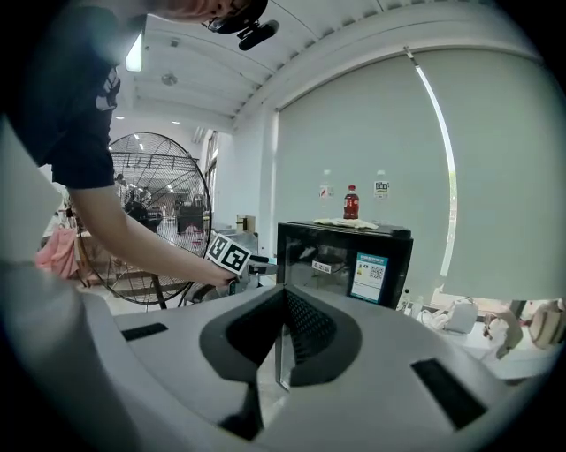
Range to pixel x=293, y=220 in m? Use a full sentence.

Pixel x=293, y=220 is at a depth of 1.51 m.

Which is further into the scene, pixel x=324, y=163 or the bottle @ x=350, y=201? Use a full sentence.

As for pixel x=324, y=163 and the bottle @ x=350, y=201, the farther away is pixel x=324, y=163.

Is it pixel x=363, y=192 or pixel x=330, y=134 that's farther from the camera? Use a full sentence.

From the camera's viewpoint, the farther of pixel x=363, y=192 and pixel x=330, y=134 is pixel x=330, y=134.

Checking: how far is pixel x=330, y=134 from pixel x=363, y=192 in m? Use a full sentence.

Taking depth into account, pixel x=330, y=134 and pixel x=363, y=192 are 0.65 m apart.

Say the depth of pixel x=212, y=142. Use m. Use a full sentence.

Along the camera's viewing axis, pixel x=212, y=142 is 5.50 m out.

Next: pixel x=233, y=175 or pixel x=309, y=189, which is closer to the camera? Use a full sentence.

In this photo, of pixel x=233, y=175 and pixel x=309, y=189, the one closer to the camera is pixel x=309, y=189.

